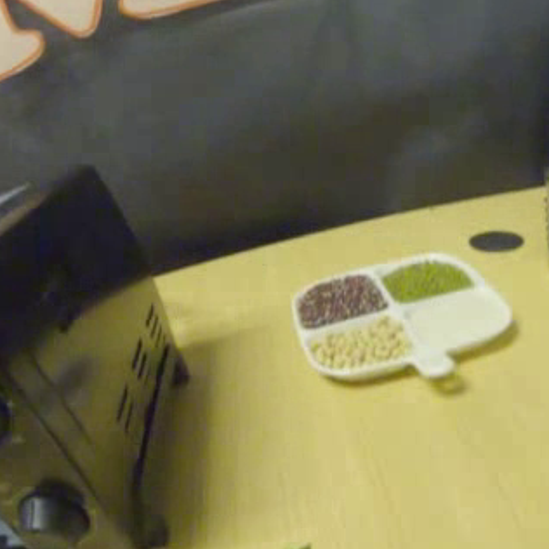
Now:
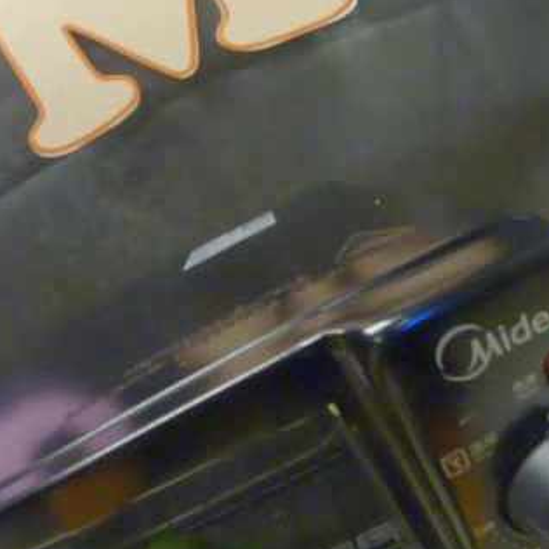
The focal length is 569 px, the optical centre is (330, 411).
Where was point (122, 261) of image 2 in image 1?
[8, 182]
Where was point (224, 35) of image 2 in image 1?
[125, 3]
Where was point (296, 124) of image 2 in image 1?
[170, 86]
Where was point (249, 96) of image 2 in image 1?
[137, 57]
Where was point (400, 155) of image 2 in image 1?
[257, 125]
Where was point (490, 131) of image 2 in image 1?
[354, 115]
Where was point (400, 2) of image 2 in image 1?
out of view
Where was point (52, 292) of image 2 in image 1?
out of view
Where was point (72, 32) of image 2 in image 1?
out of view
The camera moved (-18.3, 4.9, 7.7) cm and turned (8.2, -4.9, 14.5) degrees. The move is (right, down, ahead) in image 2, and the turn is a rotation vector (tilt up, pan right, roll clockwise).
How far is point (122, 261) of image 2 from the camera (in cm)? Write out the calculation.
In image 1: (8, 182)
Lens distortion: too large to triangulate
Estimated depth ≈ 56.1 cm
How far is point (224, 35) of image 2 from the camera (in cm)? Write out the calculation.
In image 1: (125, 3)
Lens distortion: too large to triangulate
Estimated depth ≈ 43.8 cm
